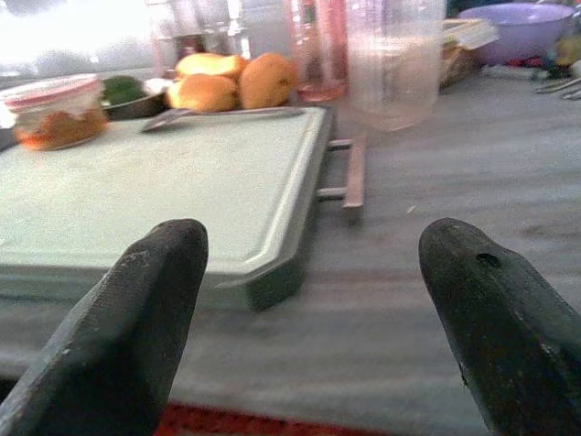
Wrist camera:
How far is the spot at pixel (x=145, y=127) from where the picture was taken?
About 38.5 centimetres.
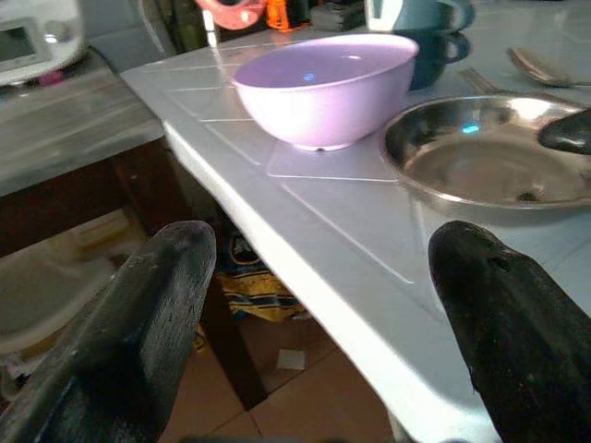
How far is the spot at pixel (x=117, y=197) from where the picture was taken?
About 45.4 centimetres.
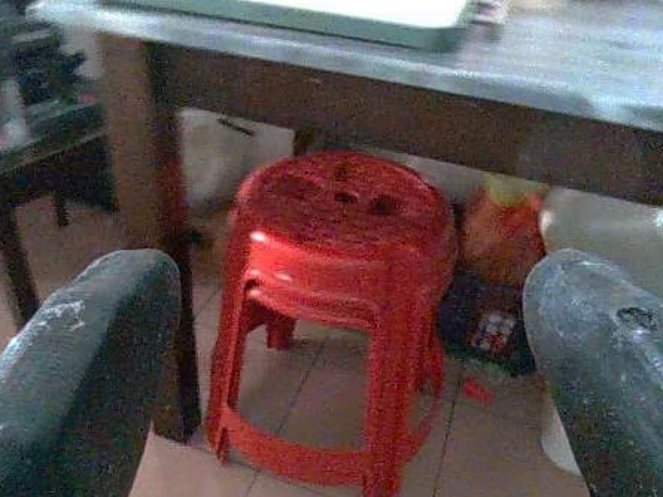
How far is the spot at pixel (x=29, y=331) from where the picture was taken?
About 6.8 centimetres.
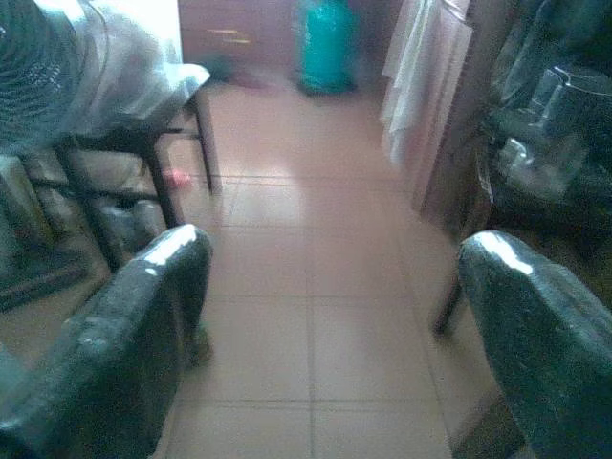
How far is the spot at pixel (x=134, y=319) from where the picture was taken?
About 6.2 centimetres.
